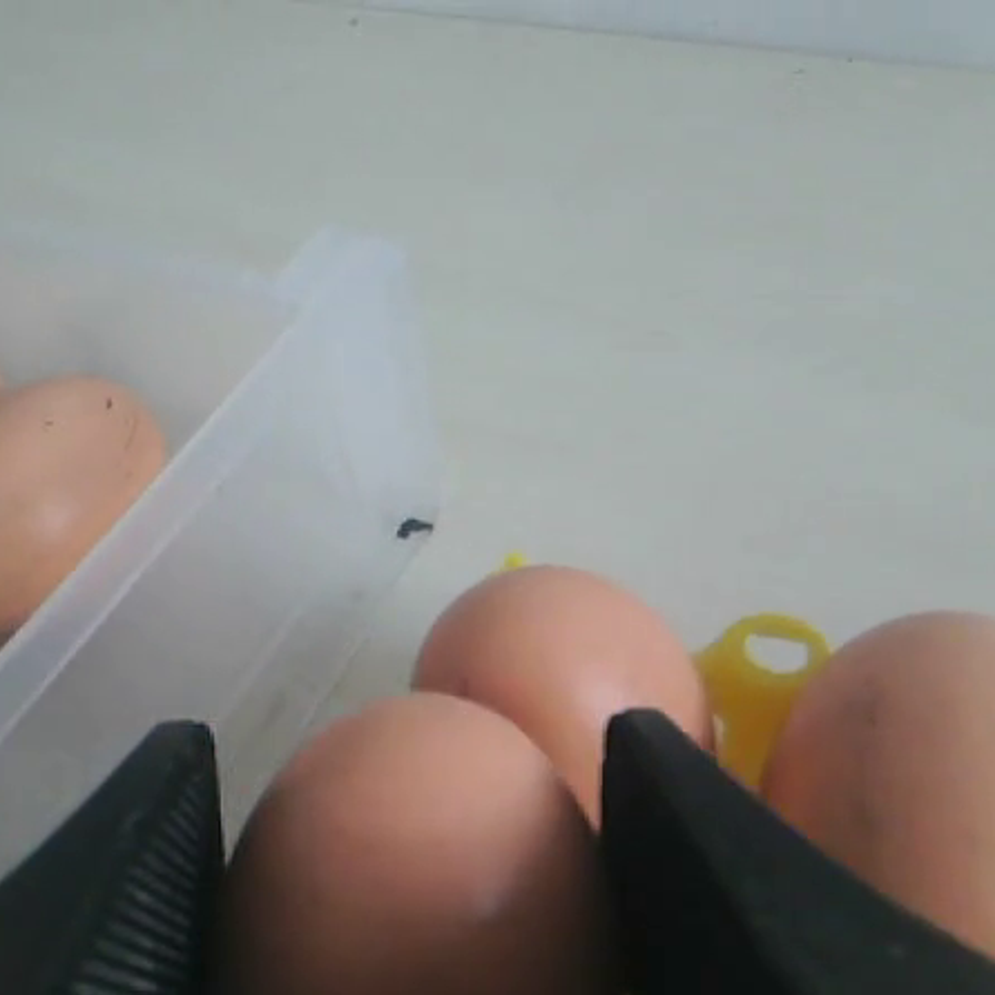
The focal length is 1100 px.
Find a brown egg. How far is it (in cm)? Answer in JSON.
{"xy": [413, 913], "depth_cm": 9.5}
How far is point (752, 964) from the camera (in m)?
0.076
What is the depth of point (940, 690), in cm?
13.4
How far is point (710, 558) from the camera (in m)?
0.236
